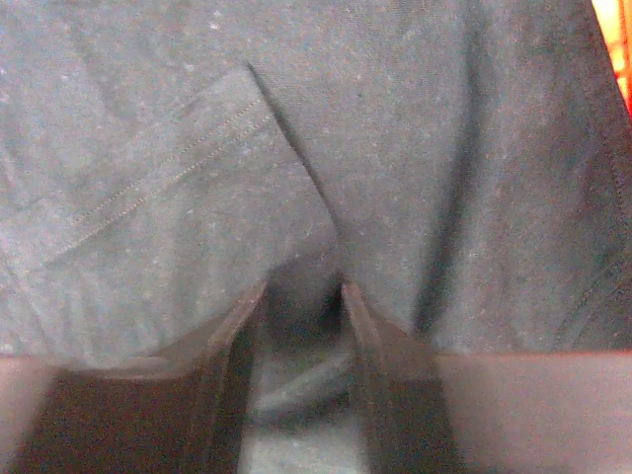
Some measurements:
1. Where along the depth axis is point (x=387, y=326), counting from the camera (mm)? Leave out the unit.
100
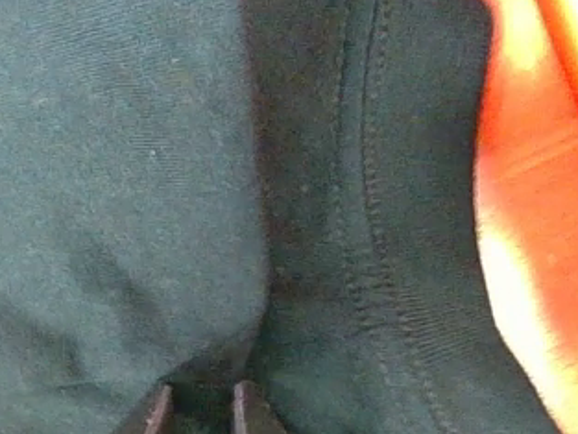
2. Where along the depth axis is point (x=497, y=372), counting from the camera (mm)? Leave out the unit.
150
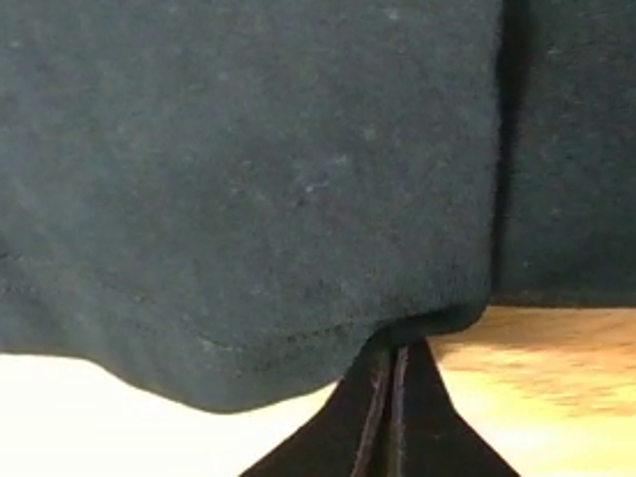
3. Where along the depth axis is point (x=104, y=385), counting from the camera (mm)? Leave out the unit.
206
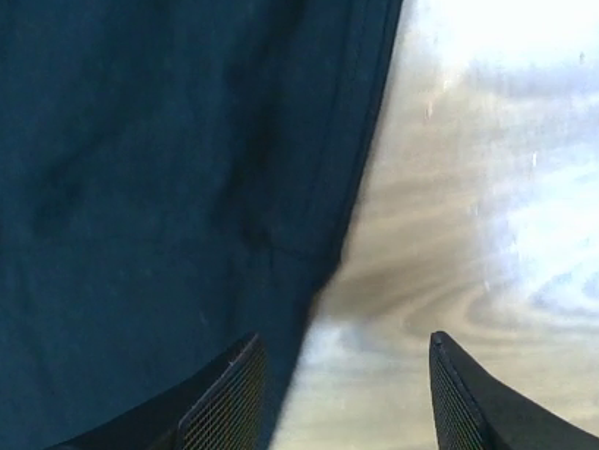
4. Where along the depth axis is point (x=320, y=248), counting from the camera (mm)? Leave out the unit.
176
